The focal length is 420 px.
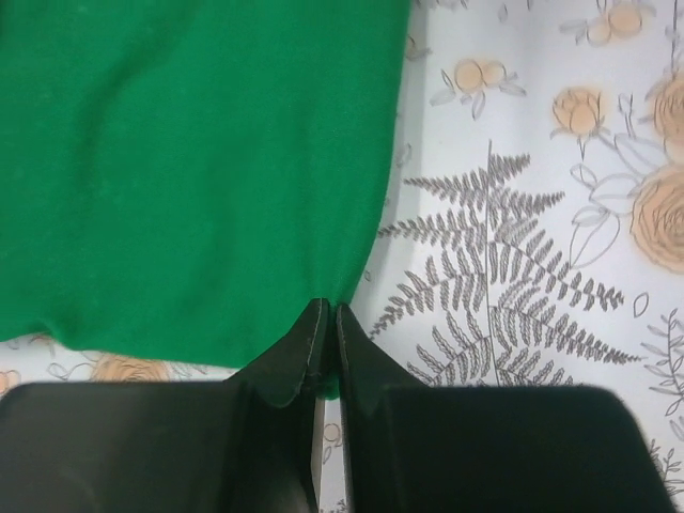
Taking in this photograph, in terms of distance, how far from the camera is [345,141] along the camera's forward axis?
0.529ft

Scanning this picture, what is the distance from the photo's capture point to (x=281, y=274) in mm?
164

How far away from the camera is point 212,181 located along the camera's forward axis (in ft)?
0.565

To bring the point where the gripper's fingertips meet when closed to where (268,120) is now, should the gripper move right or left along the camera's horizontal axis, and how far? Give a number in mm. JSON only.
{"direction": "left", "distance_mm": 25}

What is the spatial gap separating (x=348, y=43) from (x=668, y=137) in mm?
126

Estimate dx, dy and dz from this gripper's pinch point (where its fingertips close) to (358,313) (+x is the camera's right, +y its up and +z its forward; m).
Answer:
(0.012, -0.004, 0.024)

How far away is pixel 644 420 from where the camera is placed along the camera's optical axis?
0.504ft

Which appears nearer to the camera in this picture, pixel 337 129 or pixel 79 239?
pixel 337 129

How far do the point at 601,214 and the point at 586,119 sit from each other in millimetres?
37

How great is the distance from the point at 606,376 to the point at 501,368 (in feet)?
0.124

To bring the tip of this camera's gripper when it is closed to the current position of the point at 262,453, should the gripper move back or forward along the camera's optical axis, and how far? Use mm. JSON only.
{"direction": "back", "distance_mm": 110}

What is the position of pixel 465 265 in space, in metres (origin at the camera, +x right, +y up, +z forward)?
(0.052, -0.002, 0.166)

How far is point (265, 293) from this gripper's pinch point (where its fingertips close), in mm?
31

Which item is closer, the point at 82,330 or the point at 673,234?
the point at 673,234

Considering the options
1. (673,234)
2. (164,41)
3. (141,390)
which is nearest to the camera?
(141,390)

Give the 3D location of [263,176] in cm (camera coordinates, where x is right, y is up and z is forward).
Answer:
(-2.8, 3.3, 16.8)

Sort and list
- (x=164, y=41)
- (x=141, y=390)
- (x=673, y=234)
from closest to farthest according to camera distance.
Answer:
(x=141, y=390), (x=673, y=234), (x=164, y=41)

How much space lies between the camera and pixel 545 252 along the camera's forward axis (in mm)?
162

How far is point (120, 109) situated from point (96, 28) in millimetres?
38

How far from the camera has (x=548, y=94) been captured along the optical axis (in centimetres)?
16.3

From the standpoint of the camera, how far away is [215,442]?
30mm

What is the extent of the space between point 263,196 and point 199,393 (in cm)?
14.1

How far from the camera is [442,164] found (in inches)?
6.67

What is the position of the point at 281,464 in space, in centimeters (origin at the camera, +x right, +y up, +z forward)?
(-0.6, -2.5, 5.2)

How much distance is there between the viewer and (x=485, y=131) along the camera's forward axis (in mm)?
167

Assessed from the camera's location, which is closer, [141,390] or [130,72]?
[141,390]

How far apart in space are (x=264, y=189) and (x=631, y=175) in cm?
14.1
